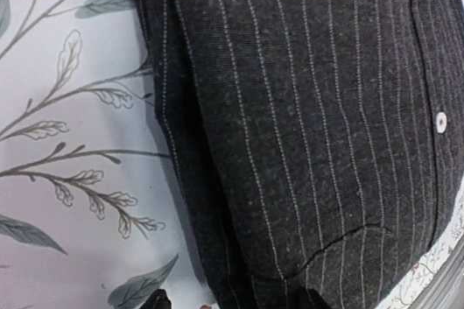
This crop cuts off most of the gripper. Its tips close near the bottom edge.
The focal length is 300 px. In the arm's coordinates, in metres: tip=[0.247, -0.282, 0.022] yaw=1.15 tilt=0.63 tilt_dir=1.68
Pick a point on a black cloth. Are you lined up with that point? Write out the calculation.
Black cloth: at (312, 64)
Going straight down, the gripper lands at: (226, 294)
Error right in the picture ≈ 0.031 m
Error up in the picture ≈ 0.081 m
Picture right, in the arm's axes = (cos(yaw), sin(yaw)) = (cos(1.15), sin(1.15)) = (0.408, 0.913)
Picture up, in the arm's axes = (-sin(yaw), cos(yaw)) = (-0.913, 0.408)
Move = error right × picture right + error up × picture up = 0.031 × (0.408, 0.913) + 0.081 × (-0.913, 0.408) = (-0.061, 0.061) m
Target = tip + move = (0.247, -0.282) + (-0.061, 0.061) = (0.186, -0.221) m
Length of the move = √((-0.061)² + 0.061²) = 0.086 m
Lined up (within 0.02 m)? 0.086 ≥ 0.02, so no
